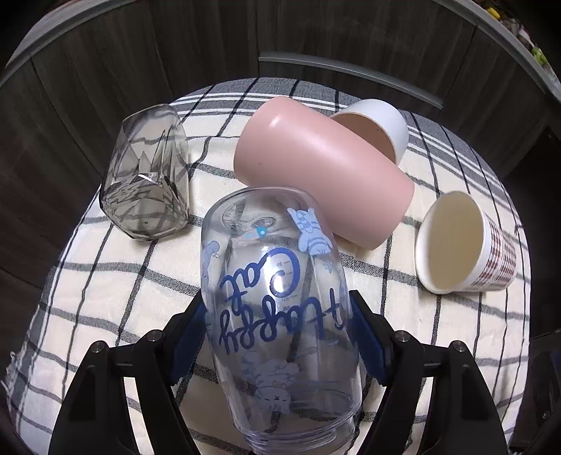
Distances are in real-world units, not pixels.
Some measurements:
the point at <434, 303> to the point at <315, 273> straight line: 13 cm
distance camera to the point at <434, 303>: 13 cm
the point at <307, 340> camera distance: 7 cm
distance between the point at <198, 222> and the point at <359, 178>: 12 cm
depth at the point at <198, 222>: 16 cm
nearer to lens (the point at <315, 273> / the point at <359, 178>): The point at <315, 273>
camera-nearest of the point at <316, 372> and the point at <463, 210>: The point at <316, 372>
